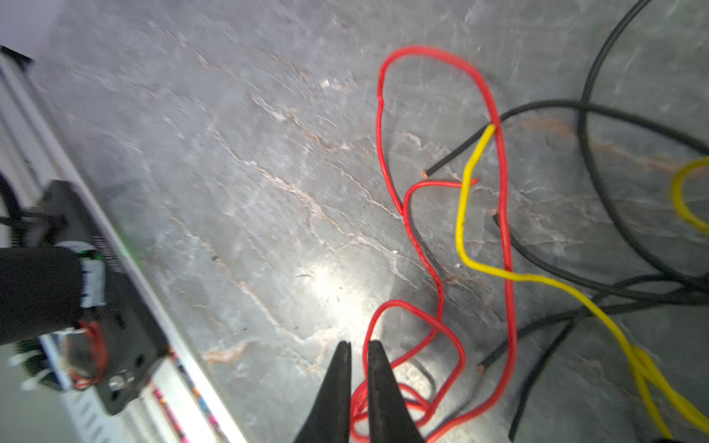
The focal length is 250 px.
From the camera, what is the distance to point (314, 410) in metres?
0.06

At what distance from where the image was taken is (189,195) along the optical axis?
0.19 m

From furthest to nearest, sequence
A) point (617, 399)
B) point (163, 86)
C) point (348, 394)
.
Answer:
point (163, 86), point (617, 399), point (348, 394)

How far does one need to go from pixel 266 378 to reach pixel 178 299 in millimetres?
91

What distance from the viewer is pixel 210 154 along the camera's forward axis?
19.0 cm

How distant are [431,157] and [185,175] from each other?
0.19 m

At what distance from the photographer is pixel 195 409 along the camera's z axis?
0.18m

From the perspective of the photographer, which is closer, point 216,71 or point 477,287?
point 477,287

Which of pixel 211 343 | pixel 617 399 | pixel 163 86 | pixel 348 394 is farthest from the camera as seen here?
pixel 163 86

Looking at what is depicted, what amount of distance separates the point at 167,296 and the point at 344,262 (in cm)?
14.9

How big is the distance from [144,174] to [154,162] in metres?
0.01

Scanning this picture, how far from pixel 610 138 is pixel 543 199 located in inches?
1.52

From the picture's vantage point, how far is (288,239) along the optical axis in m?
0.16

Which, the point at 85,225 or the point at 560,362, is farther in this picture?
the point at 85,225

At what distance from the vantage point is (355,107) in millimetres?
158

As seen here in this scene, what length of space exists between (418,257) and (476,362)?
0.06 m

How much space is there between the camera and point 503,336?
125 mm

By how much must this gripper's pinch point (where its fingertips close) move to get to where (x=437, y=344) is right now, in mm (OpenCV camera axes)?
(43, 15, 39)

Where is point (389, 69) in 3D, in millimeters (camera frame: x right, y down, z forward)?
(19, -82, 153)

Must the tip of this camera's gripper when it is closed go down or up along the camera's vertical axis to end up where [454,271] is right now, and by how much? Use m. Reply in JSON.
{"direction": "up", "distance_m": 0.021}

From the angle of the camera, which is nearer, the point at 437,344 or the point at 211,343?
the point at 437,344

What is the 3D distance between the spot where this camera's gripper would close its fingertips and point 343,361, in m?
0.02

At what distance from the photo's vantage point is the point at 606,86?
12.0 centimetres

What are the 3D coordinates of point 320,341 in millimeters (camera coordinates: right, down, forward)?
(-23, 74, 152)

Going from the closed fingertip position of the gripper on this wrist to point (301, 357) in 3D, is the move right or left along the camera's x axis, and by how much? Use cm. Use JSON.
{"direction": "left", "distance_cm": 3.4}

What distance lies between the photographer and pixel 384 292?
0.14m

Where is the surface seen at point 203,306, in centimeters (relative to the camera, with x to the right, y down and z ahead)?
(-11.3, 6.4, 18.1)
